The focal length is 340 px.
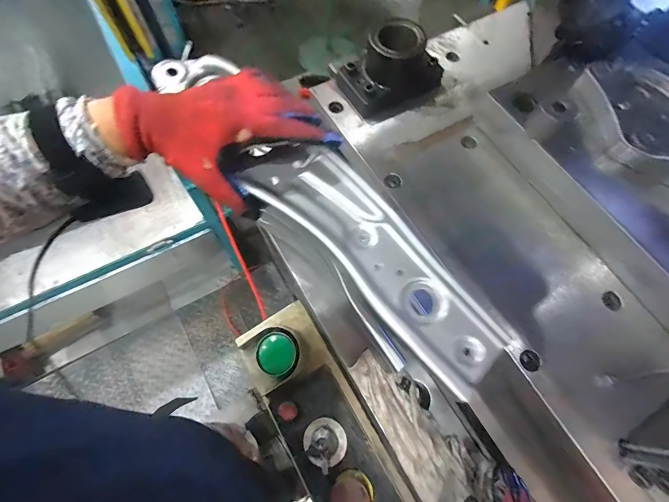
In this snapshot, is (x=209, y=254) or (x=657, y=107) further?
(x=209, y=254)

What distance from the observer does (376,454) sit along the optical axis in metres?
0.536

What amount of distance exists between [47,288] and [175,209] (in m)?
0.409

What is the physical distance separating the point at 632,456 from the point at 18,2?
1485 millimetres

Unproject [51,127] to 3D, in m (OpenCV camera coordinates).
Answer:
(-0.223, -0.098, 0.268)

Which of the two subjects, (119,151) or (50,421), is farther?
(119,151)

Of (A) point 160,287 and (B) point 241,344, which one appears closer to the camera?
(B) point 241,344

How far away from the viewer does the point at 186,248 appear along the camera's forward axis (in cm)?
106.6

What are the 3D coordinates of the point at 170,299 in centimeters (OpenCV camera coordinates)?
(-76.2, 22.7, 158.2)

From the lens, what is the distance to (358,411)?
1.841 ft

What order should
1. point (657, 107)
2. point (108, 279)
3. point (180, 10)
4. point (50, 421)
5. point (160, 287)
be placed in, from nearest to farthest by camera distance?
point (50, 421) < point (657, 107) < point (108, 279) < point (160, 287) < point (180, 10)

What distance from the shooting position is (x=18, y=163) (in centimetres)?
26.1

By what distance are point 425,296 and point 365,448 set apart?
13.89 inches

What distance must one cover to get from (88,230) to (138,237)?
5.73 inches

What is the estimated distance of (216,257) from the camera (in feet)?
5.322

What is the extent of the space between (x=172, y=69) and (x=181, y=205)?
31.20 inches

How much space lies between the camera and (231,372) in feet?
4.546

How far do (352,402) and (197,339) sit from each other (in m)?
1.068

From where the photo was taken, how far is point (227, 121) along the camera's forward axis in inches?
11.19

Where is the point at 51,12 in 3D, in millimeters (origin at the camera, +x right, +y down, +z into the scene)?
(-782, -660, 939)

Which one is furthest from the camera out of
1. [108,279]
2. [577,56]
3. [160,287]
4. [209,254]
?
[160,287]

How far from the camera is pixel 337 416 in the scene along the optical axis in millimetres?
570

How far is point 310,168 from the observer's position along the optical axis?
0.348 meters
